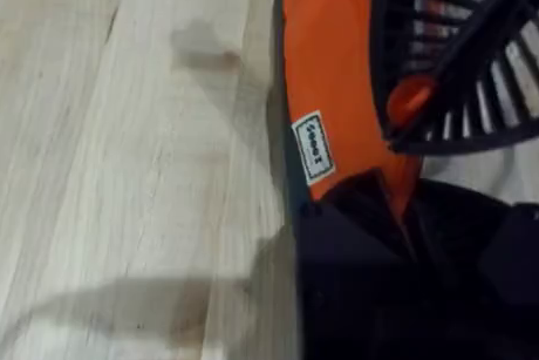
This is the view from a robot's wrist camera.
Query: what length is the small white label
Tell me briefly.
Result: Roughly 3.2 centimetres.
